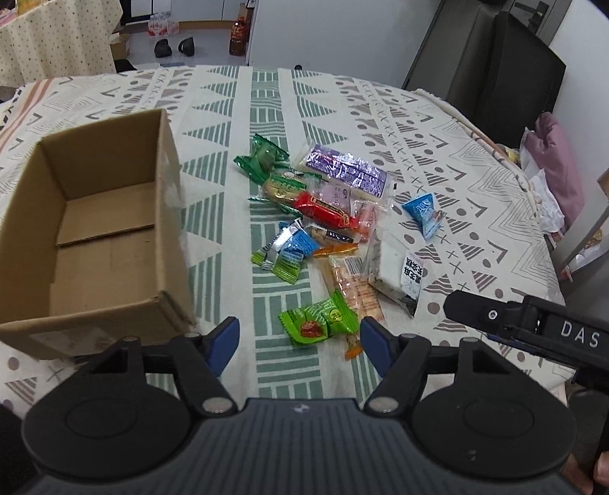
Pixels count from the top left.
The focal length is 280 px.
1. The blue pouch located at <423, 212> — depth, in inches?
around 13.1 in
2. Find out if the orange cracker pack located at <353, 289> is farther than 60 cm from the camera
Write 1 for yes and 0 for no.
0
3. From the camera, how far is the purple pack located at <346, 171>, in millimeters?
around 342 mm
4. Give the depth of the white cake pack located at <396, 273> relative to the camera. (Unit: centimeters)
around 25.9 cm
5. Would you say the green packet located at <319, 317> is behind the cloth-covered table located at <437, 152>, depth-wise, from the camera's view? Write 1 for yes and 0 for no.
0
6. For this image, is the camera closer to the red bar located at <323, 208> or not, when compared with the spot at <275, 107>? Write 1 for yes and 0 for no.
1
